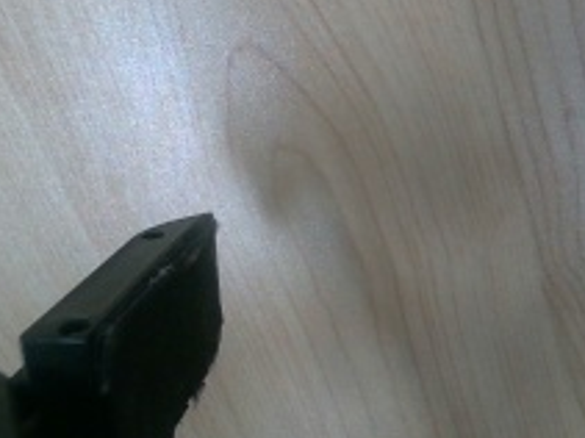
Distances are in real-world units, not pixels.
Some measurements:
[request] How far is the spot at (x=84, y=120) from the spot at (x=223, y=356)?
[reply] The distance is about 0.060 meters.
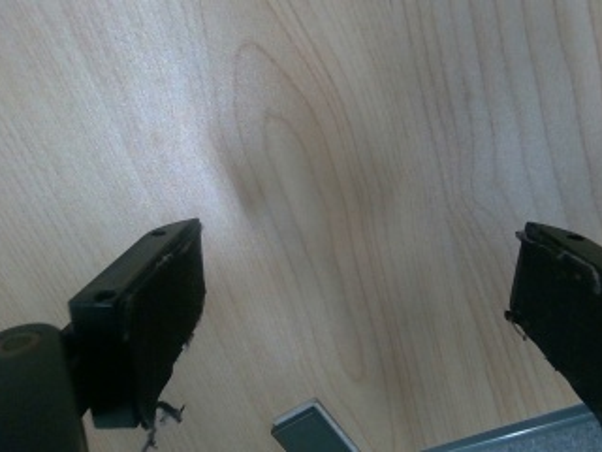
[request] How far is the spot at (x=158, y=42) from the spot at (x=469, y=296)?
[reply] The distance is about 0.133 meters.
